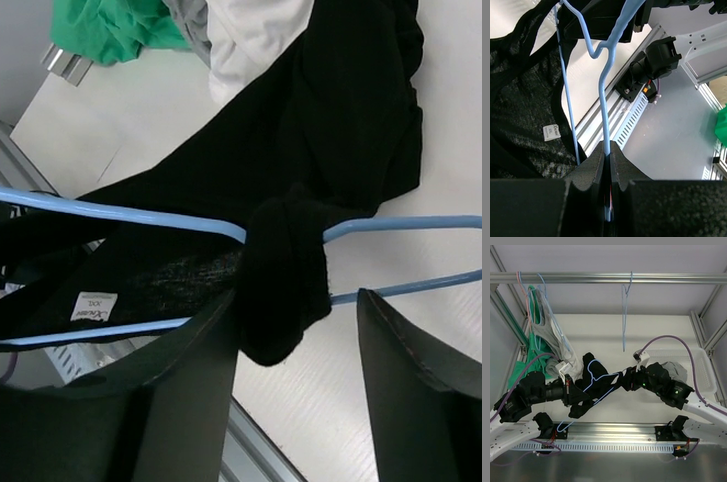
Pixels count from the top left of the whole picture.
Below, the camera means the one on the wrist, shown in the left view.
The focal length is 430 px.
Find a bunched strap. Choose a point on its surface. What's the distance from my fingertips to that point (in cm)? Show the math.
Where the fingertips would meet: pixel (297, 301), depth: about 14.9 cm
Bunched strap: pixel (283, 273), depth: about 14.0 cm
Forward = object depth - fingertip depth = 14.0 - 14.9 = -0.9 cm
Right of the fingertips: about -0.4 cm
Down from the fingertips: about -1.0 cm
Total distance = sqrt(forward^2 + right^2 + down^2) = sqrt((-0.9)^2 + (-0.4)^2 + (-1.0)^2) = 1.4 cm
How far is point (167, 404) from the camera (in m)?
0.072
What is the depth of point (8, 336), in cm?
21.8
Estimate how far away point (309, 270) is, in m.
0.143
